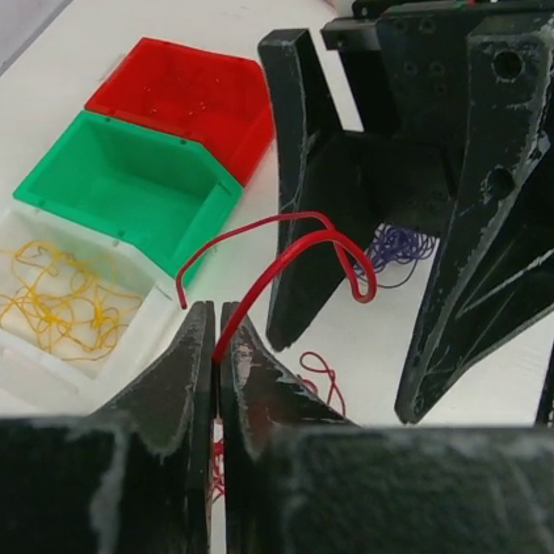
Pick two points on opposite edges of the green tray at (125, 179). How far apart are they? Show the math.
Actual size ≈ 18.5 cm
Edge pixels: (54, 145), (221, 228)
Size in pixels = √((221 - 54)² + (228 - 145)²) = 186 px
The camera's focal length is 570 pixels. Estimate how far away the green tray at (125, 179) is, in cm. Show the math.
Distance = focal length × actual size / size in pixels = 570 × 18.5 / 186 = 56.7 cm
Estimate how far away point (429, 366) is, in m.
0.18
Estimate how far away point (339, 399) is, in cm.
46.6
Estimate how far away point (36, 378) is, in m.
0.51
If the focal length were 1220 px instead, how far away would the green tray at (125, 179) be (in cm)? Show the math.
Distance = focal length × actual size / size in pixels = 1220 × 18.5 / 186 = 121.3 cm
